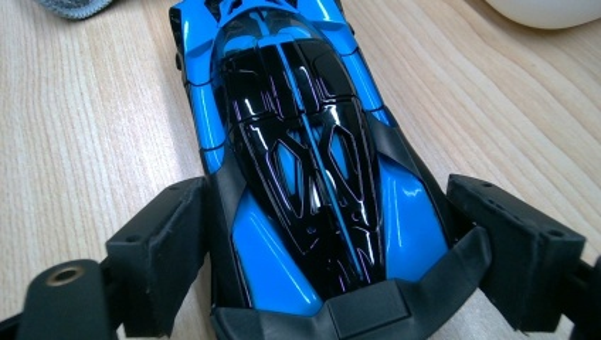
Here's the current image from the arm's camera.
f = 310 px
the spot at pixel 63,184 distance from viewpoint (m)	0.112
the car seen at 298,106 depth value (m)	0.083
the spot at pixel 512,68 depth from viewpoint (m)	0.144
distance camera to the spot at pixel 241,165 (m)	0.081
